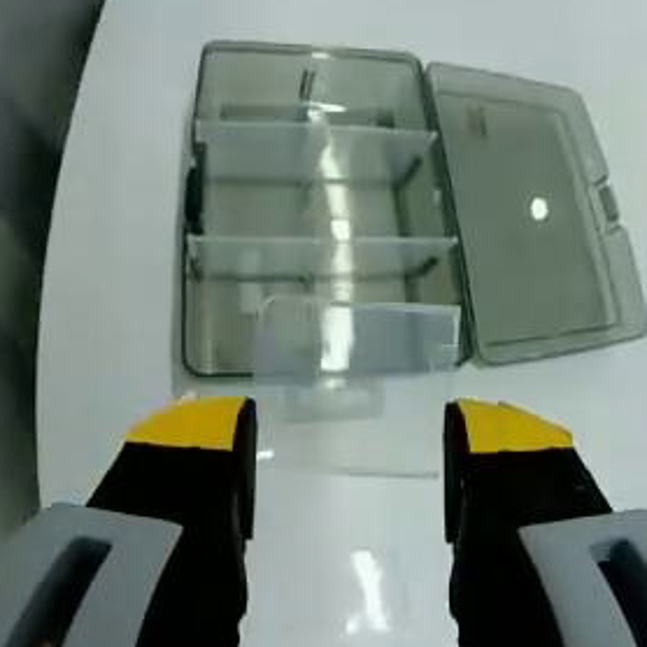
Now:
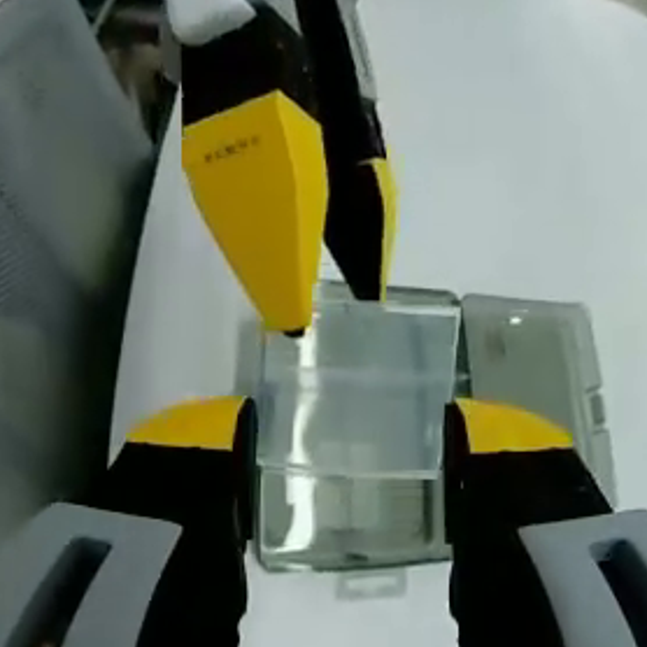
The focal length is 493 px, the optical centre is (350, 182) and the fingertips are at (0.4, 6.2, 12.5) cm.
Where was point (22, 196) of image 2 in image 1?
out of view
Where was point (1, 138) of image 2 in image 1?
out of view
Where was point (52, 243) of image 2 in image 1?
out of view
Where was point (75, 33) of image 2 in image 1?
out of view
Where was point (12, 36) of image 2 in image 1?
out of view
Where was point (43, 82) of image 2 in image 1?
out of view
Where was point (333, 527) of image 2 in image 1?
[301, 343]
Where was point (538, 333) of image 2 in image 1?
[526, 115]
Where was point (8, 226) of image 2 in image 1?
out of view
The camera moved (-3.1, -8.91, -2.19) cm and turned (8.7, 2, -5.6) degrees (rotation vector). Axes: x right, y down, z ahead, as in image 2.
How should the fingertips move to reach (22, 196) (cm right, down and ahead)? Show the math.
Match in image 1: out of view, so can't triangulate
Depth by eye ~ 22.2 cm
Right of the camera ~ -17.6 cm
Down from the camera ~ 0.7 cm
Offset = (right, down, depth) - fingertips = (-17.6, 0.7, 22.2) - (0.4, 6.2, 12.5) = (-18.0, -5.5, 9.7) cm
Would the fingertips close on that exact spot? no
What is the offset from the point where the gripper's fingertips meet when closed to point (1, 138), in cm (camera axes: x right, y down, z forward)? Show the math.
Match in image 1: out of view, so can't triangulate
Depth by eye ~ 20.4 cm
Right of the camera ~ -17.8 cm
Down from the camera ~ -2.3 cm
Offset = (right, down, depth) - fingertips = (-17.8, -2.3, 20.4) - (0.4, 6.2, 12.5) = (-18.2, -8.5, 7.9) cm
Would the fingertips close on that exact spot? no
